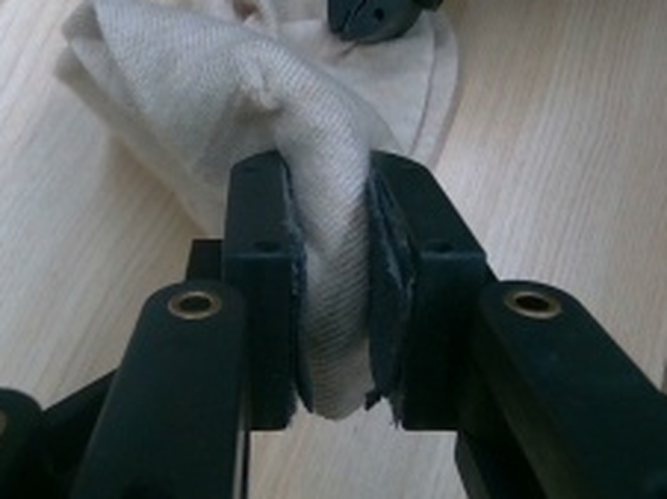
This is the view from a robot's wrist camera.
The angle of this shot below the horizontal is 70 degrees.
